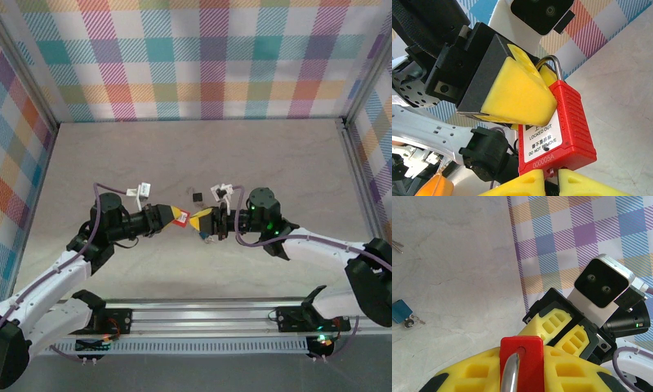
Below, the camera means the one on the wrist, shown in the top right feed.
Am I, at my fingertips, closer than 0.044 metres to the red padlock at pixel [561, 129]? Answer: yes
